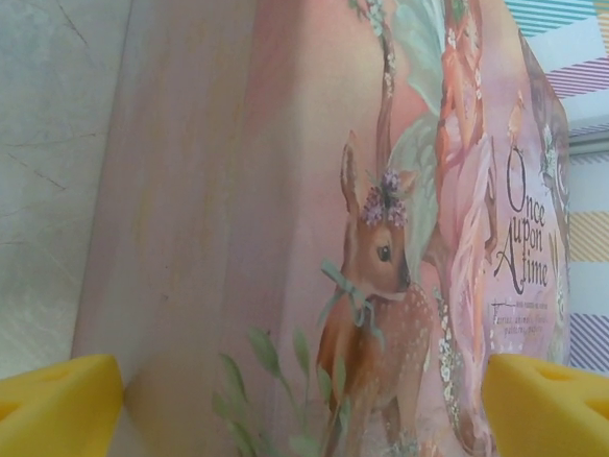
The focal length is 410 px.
farther item, the point at (x=491, y=350) vs the point at (x=594, y=196): The point at (x=594, y=196).
Euclidean distance the point at (x=79, y=353) to the point at (x=126, y=249): 3.8 cm.
the point at (x=516, y=297) z-depth: 16.3 cm.
Euclidean distance the point at (x=516, y=297) to the point at (x=298, y=144): 13.1 cm.
the point at (x=79, y=353) or the point at (x=298, y=144) farther away: The point at (x=79, y=353).
the point at (x=310, y=5) camera range: 7.5 cm.
